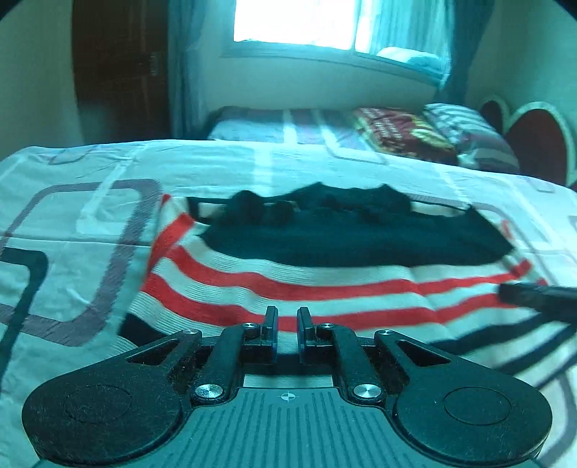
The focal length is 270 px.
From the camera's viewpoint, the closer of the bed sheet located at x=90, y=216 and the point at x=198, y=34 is the bed sheet located at x=90, y=216.
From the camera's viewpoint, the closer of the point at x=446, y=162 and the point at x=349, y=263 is the point at x=349, y=263.
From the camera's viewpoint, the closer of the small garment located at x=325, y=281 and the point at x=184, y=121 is the small garment located at x=325, y=281.
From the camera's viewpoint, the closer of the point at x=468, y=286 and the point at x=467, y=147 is the point at x=468, y=286.
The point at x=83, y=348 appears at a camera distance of 0.164 metres.
